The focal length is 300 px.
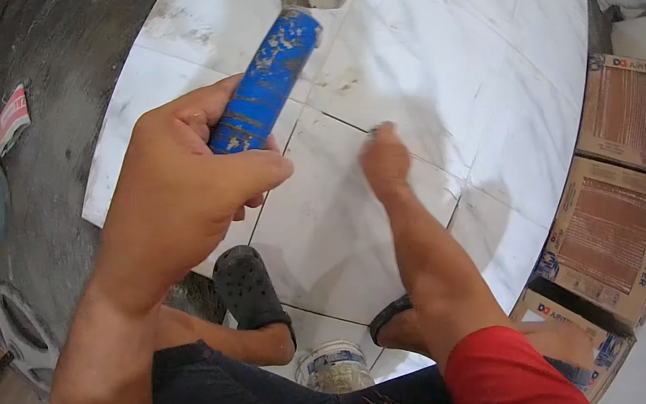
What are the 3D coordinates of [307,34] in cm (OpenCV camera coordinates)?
(-0.9, -9.9, 15.6)

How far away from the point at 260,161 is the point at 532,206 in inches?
32.10

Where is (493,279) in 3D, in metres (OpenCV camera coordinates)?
(0.465, 0.216, 0.692)

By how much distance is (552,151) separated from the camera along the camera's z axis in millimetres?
671

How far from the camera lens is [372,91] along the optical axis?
55.8 cm

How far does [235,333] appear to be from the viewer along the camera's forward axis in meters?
0.398

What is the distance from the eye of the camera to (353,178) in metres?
0.580

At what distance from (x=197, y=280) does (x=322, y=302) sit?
287 mm

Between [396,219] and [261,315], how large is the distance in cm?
33.0

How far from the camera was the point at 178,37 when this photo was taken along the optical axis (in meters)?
0.471

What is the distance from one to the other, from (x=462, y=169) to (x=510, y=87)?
10.69 inches

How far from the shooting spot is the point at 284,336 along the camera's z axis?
1.792 feet

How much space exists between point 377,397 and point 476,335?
7.98 inches

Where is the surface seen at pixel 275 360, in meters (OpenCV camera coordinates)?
(-0.089, 0.295, 0.488)

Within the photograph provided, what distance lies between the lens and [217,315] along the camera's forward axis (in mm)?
637

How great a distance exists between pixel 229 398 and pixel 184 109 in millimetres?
278

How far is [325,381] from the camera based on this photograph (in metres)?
0.539

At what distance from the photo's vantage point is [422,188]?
24.12 inches
